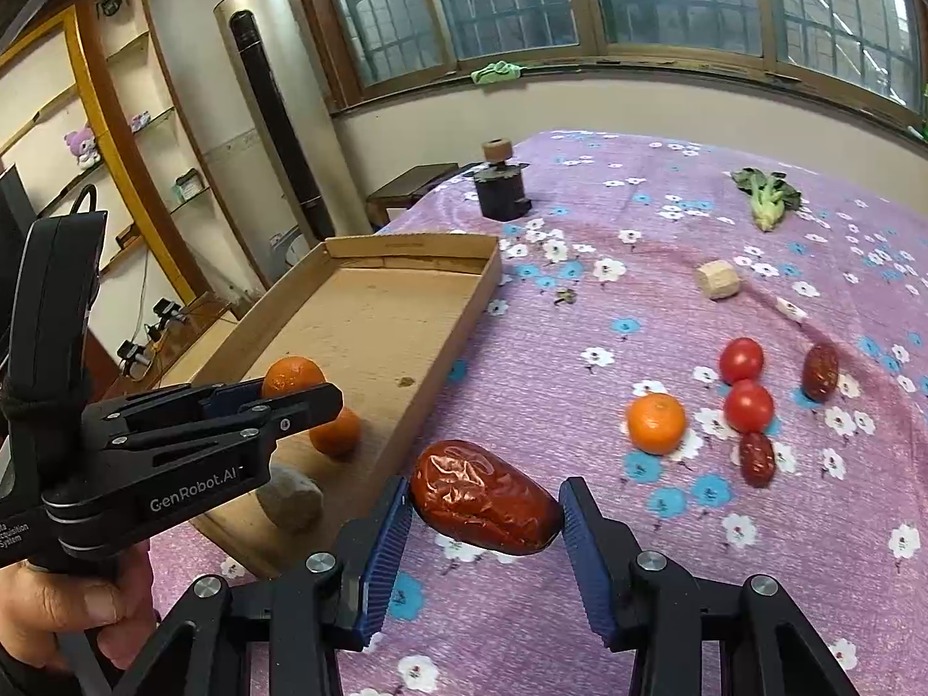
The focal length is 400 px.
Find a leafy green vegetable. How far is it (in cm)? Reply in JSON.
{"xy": [765, 197], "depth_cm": 33.8}
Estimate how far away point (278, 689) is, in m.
0.042
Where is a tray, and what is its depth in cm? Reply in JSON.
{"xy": [369, 314], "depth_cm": 33.9}
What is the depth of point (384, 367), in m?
0.291
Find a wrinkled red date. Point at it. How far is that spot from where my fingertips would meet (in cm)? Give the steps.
Where the fingertips would meet: pixel (486, 493), depth: about 12.9 cm
Wrinkled red date: pixel (486, 498), depth: about 10.8 cm
Forward = object depth - fingertip depth = 10.8 - 12.9 = -2.1 cm
Right of the fingertips: about 0.0 cm
Down from the fingertips: about -0.5 cm
Distance = sqrt(forward^2 + right^2 + down^2) = sqrt((-2.1)^2 + 0.0^2 + (-0.5)^2) = 2.2 cm
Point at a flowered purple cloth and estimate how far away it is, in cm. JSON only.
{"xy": [796, 553], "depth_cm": 14.2}
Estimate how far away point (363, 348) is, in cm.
30.9
